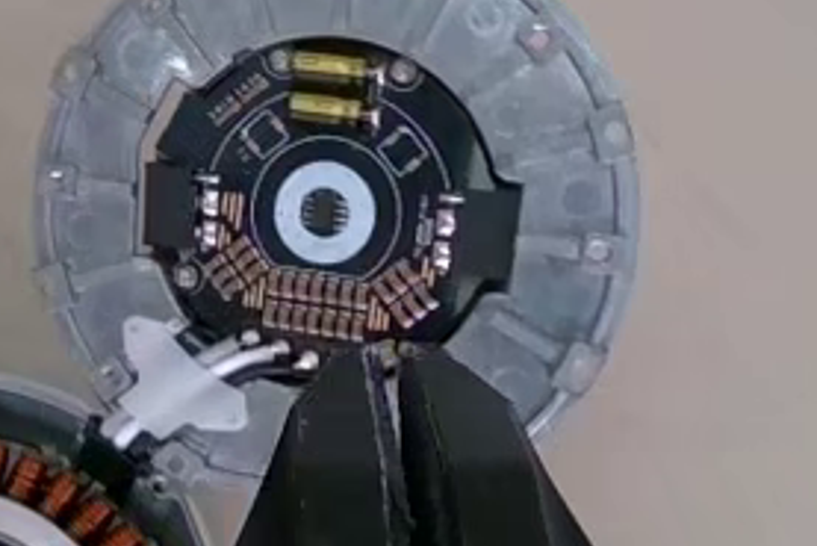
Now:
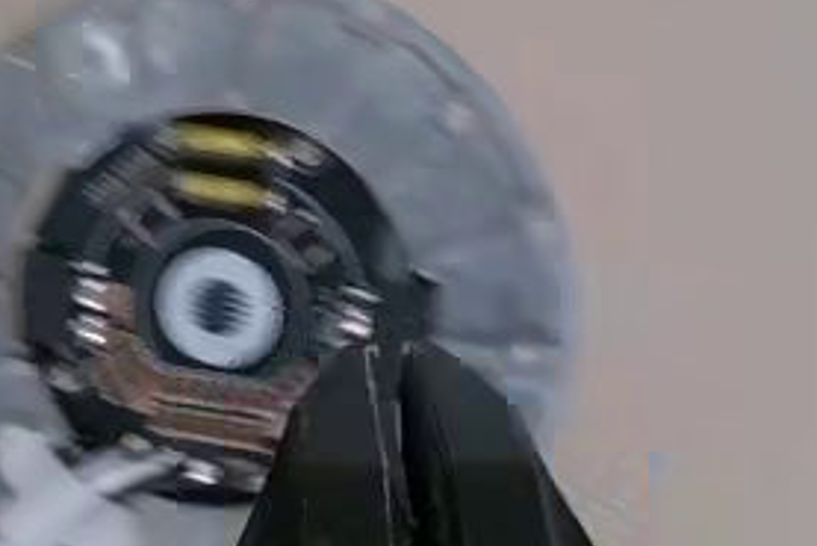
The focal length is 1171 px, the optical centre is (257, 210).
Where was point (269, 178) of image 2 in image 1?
[370, 96]
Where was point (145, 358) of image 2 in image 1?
[258, 259]
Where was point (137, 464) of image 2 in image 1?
[250, 353]
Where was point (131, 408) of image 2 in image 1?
[244, 304]
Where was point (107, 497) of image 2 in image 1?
[223, 381]
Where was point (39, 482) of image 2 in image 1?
[163, 368]
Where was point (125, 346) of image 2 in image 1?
[239, 248]
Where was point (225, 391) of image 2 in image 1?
[329, 287]
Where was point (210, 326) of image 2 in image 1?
[316, 229]
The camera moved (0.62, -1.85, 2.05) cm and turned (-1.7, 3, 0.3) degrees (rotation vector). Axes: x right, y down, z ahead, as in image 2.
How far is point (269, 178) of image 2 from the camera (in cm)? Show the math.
Match in image 1: (370, 96)
Lens distortion: small
Corrected for the turn = (370, 96) rotated by (1.7, -3, -0.3) degrees = (308, 61)
Disparity in y = 61 − 178 = -117 px
Pixels from centre = 61 − 210 = -149 px
Depth = (focal length × move down − pixels from centre × move ahead) ÷ disparity = (1171 × (-1.85) − (-149) × 2.05) ÷ (-117) = (-2166.35 − (-305.45)) ÷ (-117) = -1860.9 ÷ (-117) = 15.9 cm
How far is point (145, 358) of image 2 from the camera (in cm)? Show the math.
Match in image 1: (258, 259)
Lens distortion: small
Corrected for the turn = (258, 259) rotated by (1.7, -3, -0.3) degrees = (197, 224)
Disparity in y = 224 − 358 = -134 px
Pixels from centre = 224 − 210 = 14 px
Depth = (focal length × move down − pixels from centre × move ahead) ÷ disparity = (1171 × (-1.85) − 14 × 2.05) ÷ (-134) = (-2166.35 − 28.7) ÷ (-134) = -2195.05 ÷ (-134) = 16.4 cm
